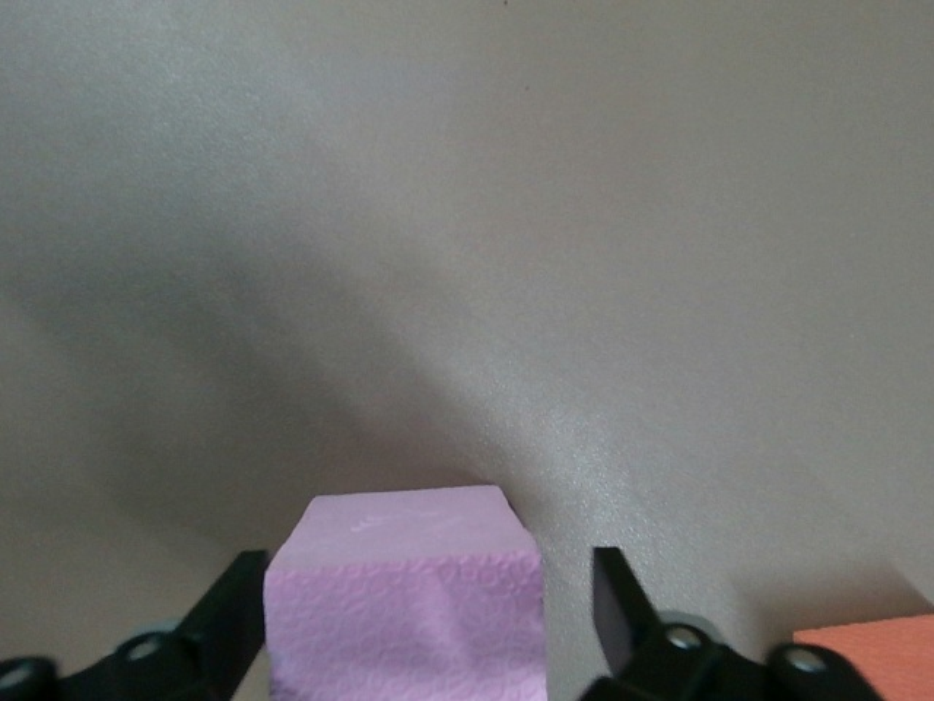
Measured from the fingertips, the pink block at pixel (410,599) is 4.8 centimetres away.
